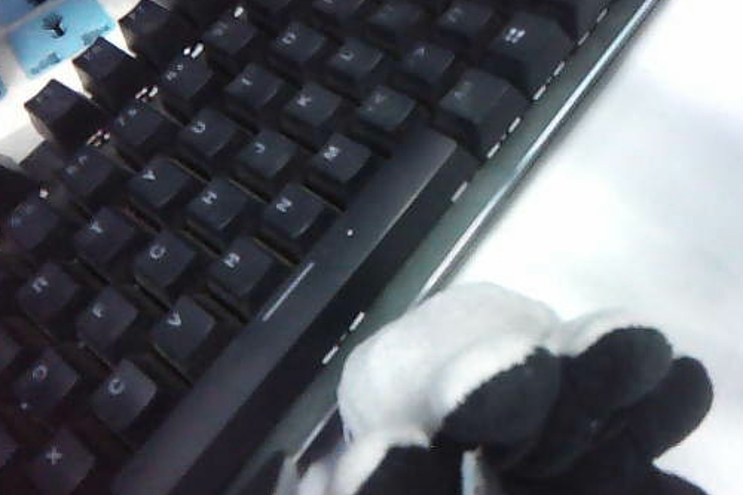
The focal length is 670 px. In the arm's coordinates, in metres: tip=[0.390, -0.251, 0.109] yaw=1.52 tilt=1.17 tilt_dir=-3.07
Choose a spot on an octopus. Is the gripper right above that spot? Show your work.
Octopus: at (520, 431)
Where the gripper would land: (410, 493)
Gap right in the image ≈ 0.017 m
Gap up in the image ≈ 0.010 m
Image right, in the arm's axes = (cos(yaw), sin(yaw)) = (cos(1.52), sin(1.52)) = (0.051, 0.999)
Image up, in the arm's axes = (-sin(yaw), cos(yaw)) = (-0.999, 0.051)
Move = gap right · image right + gap up · image up = 0.017 · (0.051, 0.999) + 0.010 · (-0.999, 0.051) = (-0.009, 0.017) m
Goal = tip + move = (0.390, -0.251) + (-0.009, 0.017) = (0.381, -0.234) m
Length of the move = √((-0.009)² + 0.017²) = 0.019 m
Lined up (within 0.02 m)? 0.019 < 0.02, so yes
